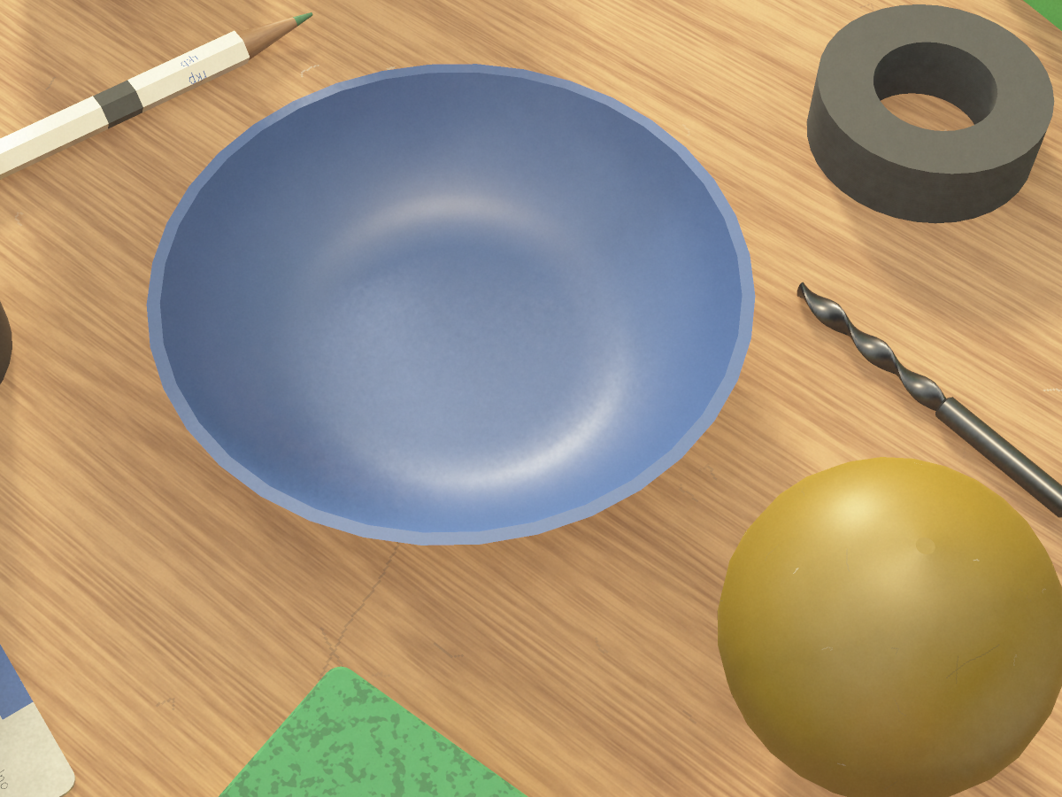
What is the depth value of pixel (x=896, y=16) (centimetres)? Leave out the unit.
=> 43.0
Is the distance from the camera to the bowl located at (x=450, y=304) greater than the distance to the ball located at (x=892, y=630)? Reply YES or NO.
=> YES
Now find how far the ball located at (x=892, y=630) is from the bowl located at (x=450, y=304). Use centimetres. Leave out the unit.
=> 15.4
Report the point-to-point distance between pixel (x=837, y=50) and pixel (x=616, y=537). Use centimetres. Leave out the unit.
=> 15.0
Looking at this photo, what's the depth of pixel (x=62, y=235) (centimetres)? Leave out the unit.
=> 41.0
Let me know the depth of pixel (x=280, y=711). Use centimetres. Leave out the unit.
=> 33.8
Range to pixel (x=837, y=50) (centimetres)? Leave out the unit.
=> 42.3
